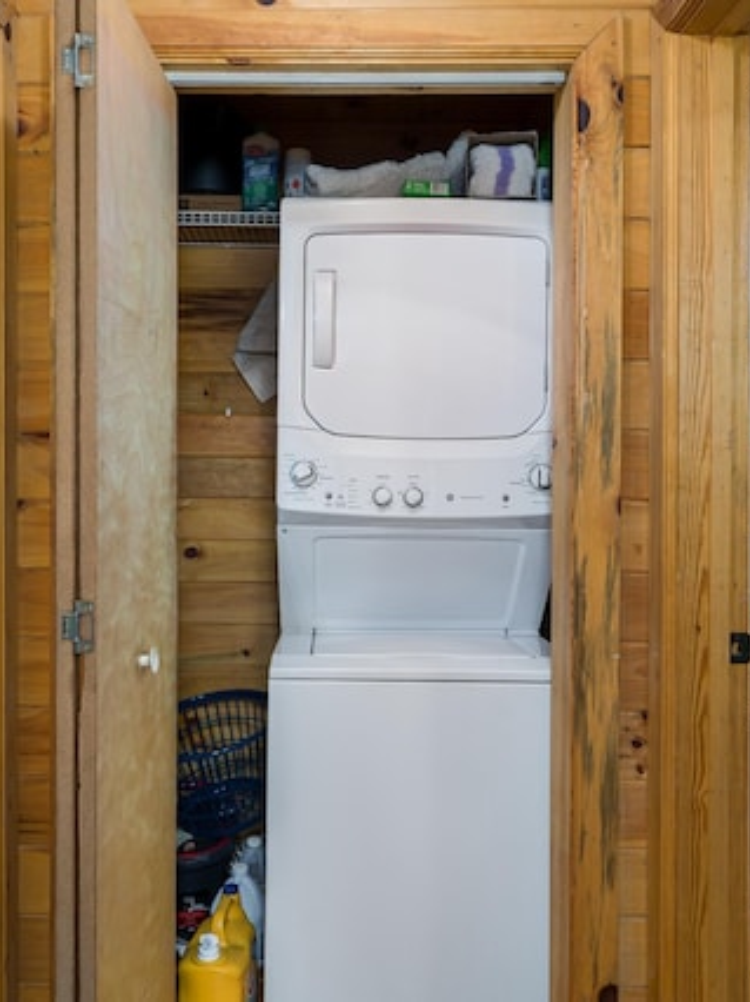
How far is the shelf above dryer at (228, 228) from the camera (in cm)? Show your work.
Endpoints: (176, 226), (279, 226)
Physical span ≈ 25.7 cm
Apparent span = 279 - 176 = 103 px
Focal length ≈ 870 px
Depth = focal length × physical span / apparent span = 870 × 25.7 / 103 = 217.1 cm
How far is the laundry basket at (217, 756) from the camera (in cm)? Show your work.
Endpoints: (216, 690), (216, 842)
Physical span ≈ 38.3 cm
Apparent span = 842 - 690 = 152 px
Depth = focal length × physical span / apparent span = 870 × 38.3 / 152 = 219.2 cm
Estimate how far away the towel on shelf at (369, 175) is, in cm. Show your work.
Endpoints: (307, 184), (447, 170)
Physical span ≈ 34.3 cm
Apparent span = √((447 - 307)² + (184 - 170)²) = 141 px
Depth = focal length × physical span / apparent span = 870 × 34.3 / 141 = 211.6 cm
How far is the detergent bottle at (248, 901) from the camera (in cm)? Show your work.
Endpoints: (228, 875), (263, 959)
Physical span ≈ 21.1 cm
Apparent span = √((263 - 228)² + (959 - 875)²) = 91 px
Depth = focal length × physical span / apparent span = 870 × 21.1 / 91 = 201.7 cm
